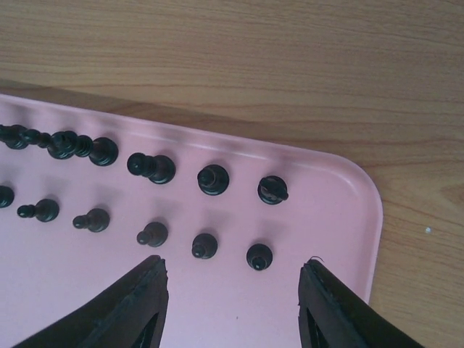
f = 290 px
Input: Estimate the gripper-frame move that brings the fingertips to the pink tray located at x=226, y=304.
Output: 0.6 centimeters left / 7.6 centimeters down / 5.0 centimeters forward.
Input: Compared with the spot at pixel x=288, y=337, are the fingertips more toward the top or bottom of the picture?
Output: Top.
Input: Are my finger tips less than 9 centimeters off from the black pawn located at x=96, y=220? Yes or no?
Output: No.
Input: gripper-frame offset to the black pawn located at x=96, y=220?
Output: 8.9 centimeters left / 3.3 centimeters down / 7.6 centimeters forward.
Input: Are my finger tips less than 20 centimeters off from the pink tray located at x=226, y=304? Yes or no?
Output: Yes.
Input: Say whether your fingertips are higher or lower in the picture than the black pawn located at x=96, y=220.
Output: Lower.
